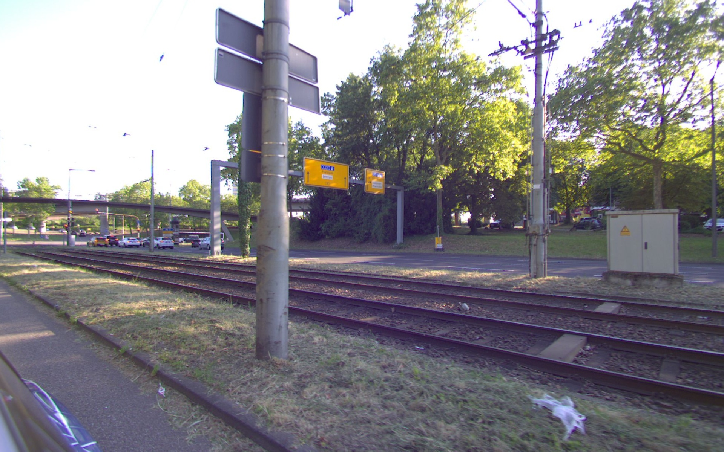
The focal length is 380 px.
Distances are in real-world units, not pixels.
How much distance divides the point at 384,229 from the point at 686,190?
2532 centimetres

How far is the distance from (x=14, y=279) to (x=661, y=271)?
18.7 m

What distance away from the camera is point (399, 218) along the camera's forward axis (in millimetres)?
35804

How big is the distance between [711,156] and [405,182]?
23700 mm

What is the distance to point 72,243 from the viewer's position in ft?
151

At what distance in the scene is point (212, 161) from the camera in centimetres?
2297

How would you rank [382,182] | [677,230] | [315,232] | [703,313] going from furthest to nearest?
[315,232] > [382,182] > [677,230] > [703,313]

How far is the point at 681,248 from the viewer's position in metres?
8.43

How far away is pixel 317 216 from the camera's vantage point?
46.4m

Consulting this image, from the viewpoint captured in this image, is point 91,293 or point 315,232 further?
point 315,232

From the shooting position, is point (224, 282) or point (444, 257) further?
point (444, 257)

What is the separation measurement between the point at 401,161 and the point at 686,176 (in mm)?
25696

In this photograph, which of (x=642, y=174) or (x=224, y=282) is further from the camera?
(x=642, y=174)

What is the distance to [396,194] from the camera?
4122cm

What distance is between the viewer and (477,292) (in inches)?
381

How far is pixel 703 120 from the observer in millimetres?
21588

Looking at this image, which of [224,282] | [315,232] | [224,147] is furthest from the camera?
[224,147]

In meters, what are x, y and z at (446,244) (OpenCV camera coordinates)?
(8.16, 1.72, 34.01)

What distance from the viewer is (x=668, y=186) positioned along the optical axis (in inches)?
1215

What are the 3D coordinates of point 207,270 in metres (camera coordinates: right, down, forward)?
(-6.53, 1.95, 16.46)

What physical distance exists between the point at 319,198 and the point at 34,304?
131 feet

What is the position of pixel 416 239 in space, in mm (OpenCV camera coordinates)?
(5961, 1421, 37253)

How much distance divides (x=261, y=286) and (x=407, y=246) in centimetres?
2638
